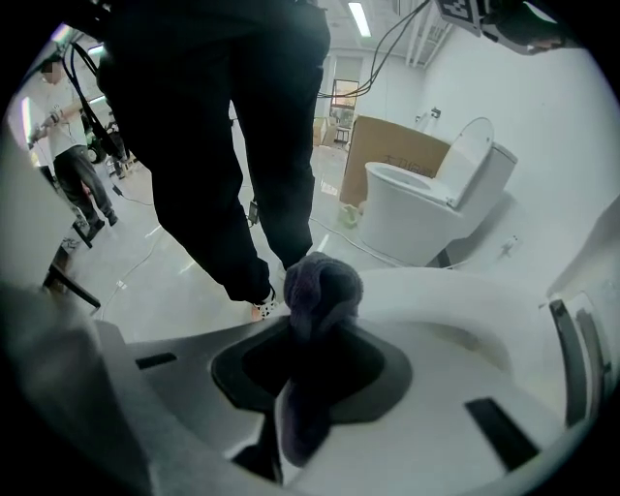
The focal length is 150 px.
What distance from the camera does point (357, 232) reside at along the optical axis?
86.9 cm

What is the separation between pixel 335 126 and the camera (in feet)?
8.496

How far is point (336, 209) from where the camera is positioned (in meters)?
1.028

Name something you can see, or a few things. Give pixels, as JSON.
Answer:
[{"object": "cloth", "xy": [321, 287]}]

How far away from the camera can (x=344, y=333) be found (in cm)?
8.1

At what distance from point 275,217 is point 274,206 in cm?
3.0

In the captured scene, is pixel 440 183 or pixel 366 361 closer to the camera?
pixel 366 361

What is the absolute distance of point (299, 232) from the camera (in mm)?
399

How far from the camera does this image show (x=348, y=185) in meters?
0.987

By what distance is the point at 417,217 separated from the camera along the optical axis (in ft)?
1.802

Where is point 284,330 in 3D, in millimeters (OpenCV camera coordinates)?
(-18, 55, 83)

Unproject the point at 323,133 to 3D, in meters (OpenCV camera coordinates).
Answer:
(0.199, -2.202, 2.492)

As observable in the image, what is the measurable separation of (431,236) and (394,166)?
511mm

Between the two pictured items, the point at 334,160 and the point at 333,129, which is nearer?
the point at 334,160

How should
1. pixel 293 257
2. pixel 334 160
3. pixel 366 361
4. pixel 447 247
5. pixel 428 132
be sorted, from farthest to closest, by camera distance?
pixel 334 160 → pixel 428 132 → pixel 447 247 → pixel 293 257 → pixel 366 361

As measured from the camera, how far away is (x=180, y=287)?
0.548 metres

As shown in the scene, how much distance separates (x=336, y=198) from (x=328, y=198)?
0.065 meters

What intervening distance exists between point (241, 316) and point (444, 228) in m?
0.935
